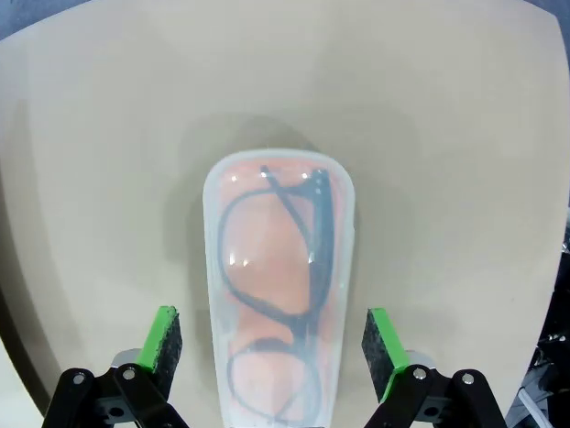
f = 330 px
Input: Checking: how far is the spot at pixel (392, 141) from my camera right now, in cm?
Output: 14 cm
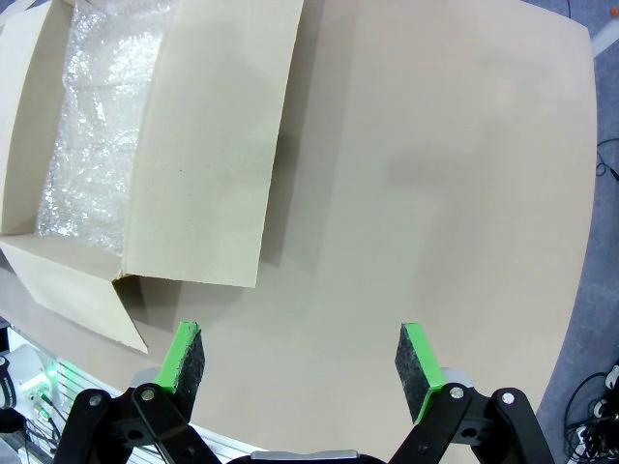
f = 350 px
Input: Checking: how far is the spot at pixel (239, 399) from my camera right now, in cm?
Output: 44 cm
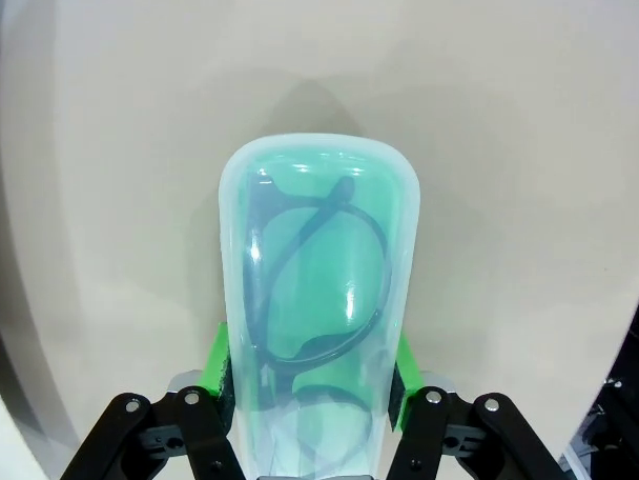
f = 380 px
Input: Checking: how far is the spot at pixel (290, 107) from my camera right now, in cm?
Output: 13 cm
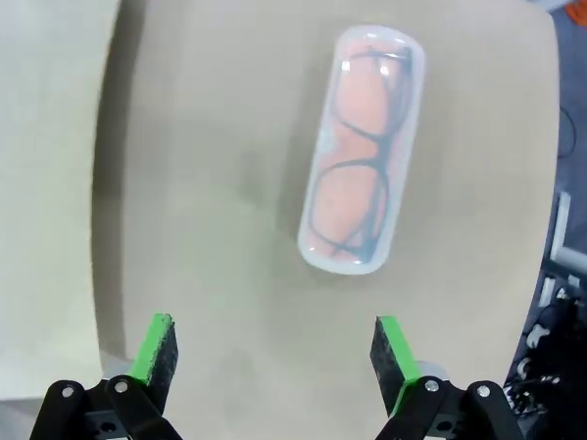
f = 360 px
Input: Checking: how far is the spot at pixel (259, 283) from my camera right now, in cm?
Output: 26 cm
